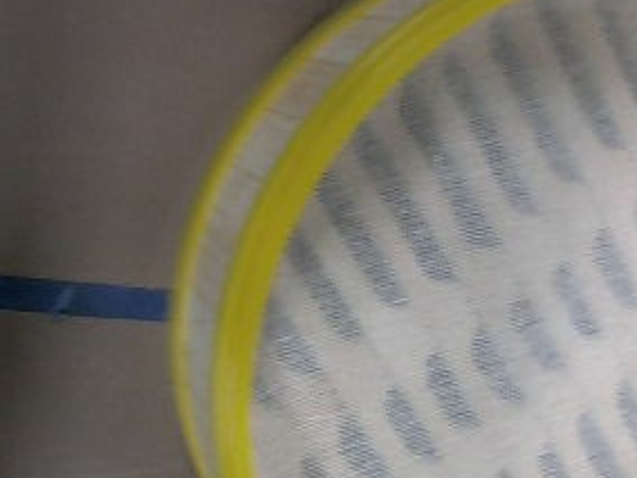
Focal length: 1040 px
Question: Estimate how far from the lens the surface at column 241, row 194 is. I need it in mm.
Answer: 272 mm

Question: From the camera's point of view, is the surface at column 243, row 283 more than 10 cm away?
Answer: yep

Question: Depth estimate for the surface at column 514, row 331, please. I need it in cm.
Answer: 31.4 cm

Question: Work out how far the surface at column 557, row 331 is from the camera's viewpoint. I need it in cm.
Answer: 31.9 cm

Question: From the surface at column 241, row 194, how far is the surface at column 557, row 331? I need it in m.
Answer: 0.111 m

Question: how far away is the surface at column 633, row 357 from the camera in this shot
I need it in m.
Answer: 0.330 m

